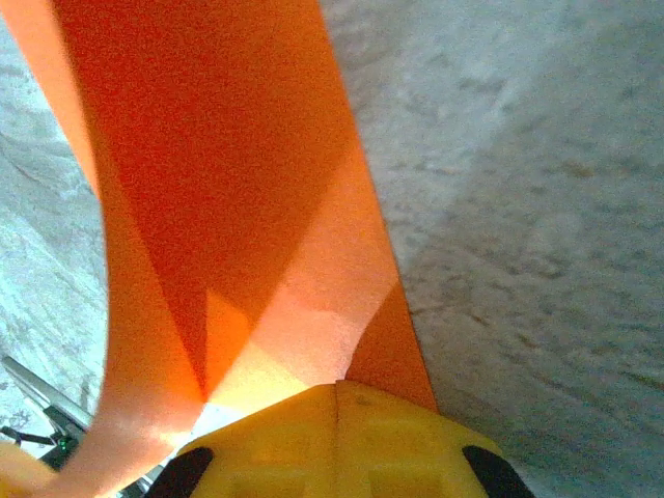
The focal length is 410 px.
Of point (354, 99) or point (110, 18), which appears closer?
point (354, 99)

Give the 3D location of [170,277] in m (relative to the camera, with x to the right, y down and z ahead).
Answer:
(-0.046, 0.008, 0.114)

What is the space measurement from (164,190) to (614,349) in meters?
0.093

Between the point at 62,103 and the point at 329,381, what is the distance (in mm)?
106

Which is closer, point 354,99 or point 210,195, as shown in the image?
point 354,99

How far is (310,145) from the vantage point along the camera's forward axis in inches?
2.60

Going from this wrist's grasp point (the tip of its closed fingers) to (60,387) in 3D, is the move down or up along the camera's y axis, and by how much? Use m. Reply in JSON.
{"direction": "down", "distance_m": 0.088}

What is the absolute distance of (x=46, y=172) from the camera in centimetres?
14.8

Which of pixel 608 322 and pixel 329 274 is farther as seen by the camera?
pixel 329 274

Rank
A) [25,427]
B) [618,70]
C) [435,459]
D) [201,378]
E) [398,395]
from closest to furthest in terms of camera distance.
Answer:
[618,70] < [435,459] < [398,395] < [201,378] < [25,427]

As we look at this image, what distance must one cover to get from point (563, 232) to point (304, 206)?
0.041 meters

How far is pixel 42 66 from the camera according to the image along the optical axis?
0.112 m

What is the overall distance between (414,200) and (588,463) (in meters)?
0.049

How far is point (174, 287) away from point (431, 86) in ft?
0.300

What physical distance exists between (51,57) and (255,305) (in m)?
0.086

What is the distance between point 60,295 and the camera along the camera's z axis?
214 mm

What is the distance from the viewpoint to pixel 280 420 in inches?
2.86

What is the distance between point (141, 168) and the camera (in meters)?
0.099

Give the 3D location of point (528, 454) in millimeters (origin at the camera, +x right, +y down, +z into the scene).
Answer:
(33, 35, 69)

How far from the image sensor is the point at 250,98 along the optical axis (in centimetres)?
6.8

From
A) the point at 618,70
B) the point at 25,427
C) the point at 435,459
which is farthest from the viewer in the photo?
the point at 25,427

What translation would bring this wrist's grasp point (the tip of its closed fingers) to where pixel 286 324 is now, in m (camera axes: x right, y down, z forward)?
(-0.012, -0.018, -0.001)

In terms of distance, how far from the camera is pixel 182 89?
0.077 metres

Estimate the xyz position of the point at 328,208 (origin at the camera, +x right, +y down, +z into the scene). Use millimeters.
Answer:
(-1, -7, 70)

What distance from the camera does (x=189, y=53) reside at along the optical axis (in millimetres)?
72

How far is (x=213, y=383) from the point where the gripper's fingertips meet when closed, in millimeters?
54

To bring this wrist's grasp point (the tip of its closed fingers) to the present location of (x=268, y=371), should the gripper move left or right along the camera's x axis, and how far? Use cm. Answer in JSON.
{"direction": "left", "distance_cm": 1.8}
